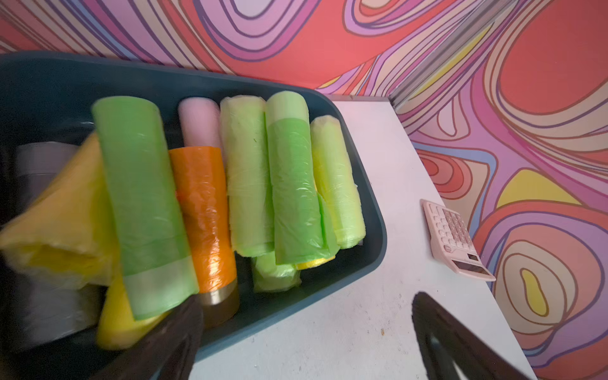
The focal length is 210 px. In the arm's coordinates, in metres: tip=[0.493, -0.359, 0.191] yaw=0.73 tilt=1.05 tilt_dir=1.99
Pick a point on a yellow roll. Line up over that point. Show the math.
Yellow roll: pixel (66, 223)
Spot straight below the gripper: (236, 309)
Error right in the image ~ -0.123 m
Error up in the image ~ 0.044 m
Image right, in the arm's axes = (cos(yaw), sin(yaw)) = (cos(0.73), sin(0.73)) = (0.745, 0.667)
Image up, in the arm's axes = (-sin(yaw), cos(yaw)) = (-0.667, 0.745)
Move = error right * image right + error up * image up = -0.123 * (0.745, 0.667) + 0.044 * (-0.667, 0.745) = (-0.121, -0.049) m
New position = tip + move = (0.493, -0.359) + (-0.121, -0.049) = (0.372, -0.408) m
Length of the move = sqrt((-0.121)**2 + (-0.049)**2) = 0.131 m
Lined up before moving (within 0.02 m)? 0.131 >= 0.02, so no
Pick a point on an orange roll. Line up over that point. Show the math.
Orange roll: pixel (204, 213)
Spot straight below the gripper: (236, 309)
Error right in the image ~ -0.046 m
Error up in the image ~ 0.070 m
Image right, in the arm's axes = (cos(yaw), sin(yaw)) = (cos(0.73), sin(0.73)) = (0.745, 0.667)
Image up, in the arm's axes = (-sin(yaw), cos(yaw)) = (-0.667, 0.745)
Move = error right * image right + error up * image up = -0.046 * (0.745, 0.667) + 0.070 * (-0.667, 0.745) = (-0.081, 0.021) m
New position = tip + move = (0.493, -0.359) + (-0.081, 0.021) = (0.412, -0.338) m
Length of the move = sqrt((-0.081)**2 + 0.021**2) = 0.084 m
Lined up before moving (within 0.02 m)? 0.084 >= 0.02, so no
